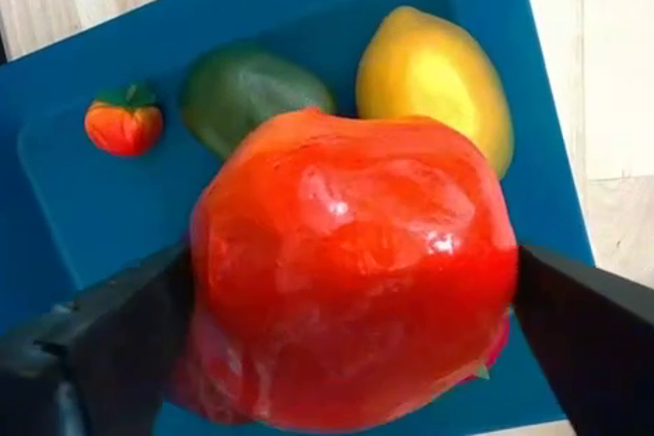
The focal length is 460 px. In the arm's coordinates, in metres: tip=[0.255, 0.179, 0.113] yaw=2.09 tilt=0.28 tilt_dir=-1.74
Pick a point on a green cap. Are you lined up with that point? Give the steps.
Green cap: at (126, 96)
Spot straight below the gripper: (363, 261)
Offset right in the picture ≈ -0.118 m
Offset up in the picture ≈ 0.040 m
Picture right, in the arm's axes = (cos(yaw), sin(yaw)) = (cos(2.09), sin(2.09)) = (-0.496, 0.868)
Picture up, in the arm's axes = (-sin(yaw), cos(yaw)) = (-0.868, -0.496)
Move = offset right × picture right + offset up × picture up = -0.118 × (-0.496, 0.868) + 0.040 × (-0.868, -0.496) = (0.024, -0.122) m
New position = tip + move = (0.255, 0.179) + (0.024, -0.122) = (0.279, 0.057) m
Distance to move = √(0.024² + (-0.122)²) = 0.124 m
Lined up (within 0.02 m)? 0.124 ≥ 0.02, so no
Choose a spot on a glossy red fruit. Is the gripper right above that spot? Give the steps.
Glossy red fruit: at (353, 268)
Spot straight below the gripper: (363, 261)
Offset right in the picture ≈ 0.001 m
Offset up in the picture ≈ 0.008 m
Picture right, in the arm's axes = (cos(yaw), sin(yaw)) = (cos(2.09), sin(2.09)) = (-0.496, 0.868)
Picture up, in the arm's axes = (-sin(yaw), cos(yaw)) = (-0.868, -0.496)
Move = offset right × picture right + offset up × picture up = 0.001 × (-0.496, 0.868) + 0.008 × (-0.868, -0.496) = (-0.007, -0.003) m
New position = tip + move = (0.255, 0.179) + (-0.007, -0.003) = (0.248, 0.176) m
Distance to move = √((-0.007)² + (-0.003)²) = 0.008 m
Lined up (within 0.02 m)? 0.008 < 0.02, so yes
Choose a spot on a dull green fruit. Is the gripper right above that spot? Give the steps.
Dull green fruit: at (245, 91)
Spot straight below the gripper: (363, 261)
Offset right in the picture ≈ -0.054 m
Offset up in the picture ≈ 0.040 m
Picture right, in the arm's axes = (cos(yaw), sin(yaw)) = (cos(2.09), sin(2.09)) = (-0.496, 0.868)
Picture up, in the arm's axes = (-sin(yaw), cos(yaw)) = (-0.868, -0.496)
Move = offset right × picture right + offset up × picture up = -0.054 × (-0.496, 0.868) + 0.040 × (-0.868, -0.496) = (-0.008, -0.067) m
New position = tip + move = (0.255, 0.179) + (-0.008, -0.067) = (0.247, 0.112) m
Distance to move = √((-0.008)² + (-0.067)²) = 0.067 m
Lined up (within 0.02 m)? 0.067 ≥ 0.02, so no
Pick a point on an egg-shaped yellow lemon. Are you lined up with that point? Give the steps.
Egg-shaped yellow lemon: at (434, 79)
Spot straight below the gripper: (363, 261)
Offset right in the picture ≈ 0.016 m
Offset up in the picture ≈ 0.045 m
Picture right, in the arm's axes = (cos(yaw), sin(yaw)) = (cos(2.09), sin(2.09)) = (-0.496, 0.868)
Picture up, in the arm's axes = (-sin(yaw), cos(yaw)) = (-0.868, -0.496)
Move = offset right × picture right + offset up × picture up = 0.016 × (-0.496, 0.868) + 0.045 × (-0.868, -0.496) = (-0.047, -0.008) m
New position = tip + move = (0.255, 0.179) + (-0.047, -0.008) = (0.208, 0.171) m
Distance to move = √((-0.047)² + (-0.008)²) = 0.048 m
Lined up (within 0.02 m)? 0.048 ≥ 0.02, so no
